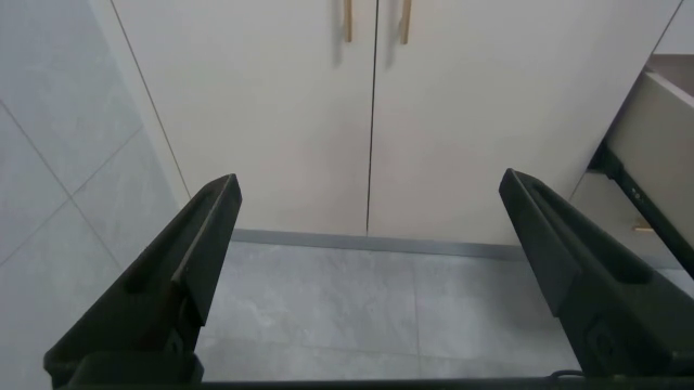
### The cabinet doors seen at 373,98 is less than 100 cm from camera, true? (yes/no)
Yes.

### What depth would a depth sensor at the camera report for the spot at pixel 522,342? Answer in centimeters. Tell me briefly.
It's roughly 78.1 cm from the lens.

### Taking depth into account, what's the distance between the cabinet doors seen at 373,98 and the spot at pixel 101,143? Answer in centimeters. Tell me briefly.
Close to 46.9 cm.

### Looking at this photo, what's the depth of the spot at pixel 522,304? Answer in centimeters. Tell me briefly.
84.5 cm or so.

